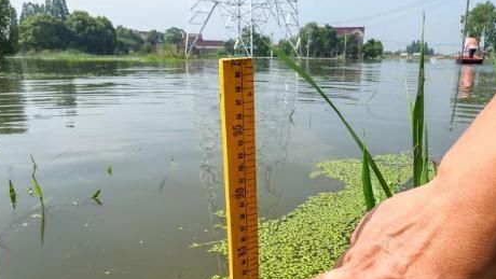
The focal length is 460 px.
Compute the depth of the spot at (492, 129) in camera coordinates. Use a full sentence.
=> The image puts the spot at (492, 129) at a depth of 0.225 m.
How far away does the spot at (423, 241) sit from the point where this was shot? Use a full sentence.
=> Judging by eye, the spot at (423, 241) is 0.250 m from the camera.
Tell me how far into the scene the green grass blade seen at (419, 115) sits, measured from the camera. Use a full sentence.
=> In this image, the depth of the green grass blade seen at (419, 115) is roughly 0.450 m.
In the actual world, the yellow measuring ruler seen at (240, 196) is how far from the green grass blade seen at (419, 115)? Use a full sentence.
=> The direct distance between the yellow measuring ruler seen at (240, 196) and the green grass blade seen at (419, 115) works out to 0.200 m.
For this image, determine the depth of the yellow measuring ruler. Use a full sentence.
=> From the viewpoint of this photo, the yellow measuring ruler is 0.361 m away.
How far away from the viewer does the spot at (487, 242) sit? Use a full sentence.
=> The spot at (487, 242) has a depth from the camera of 0.234 m.
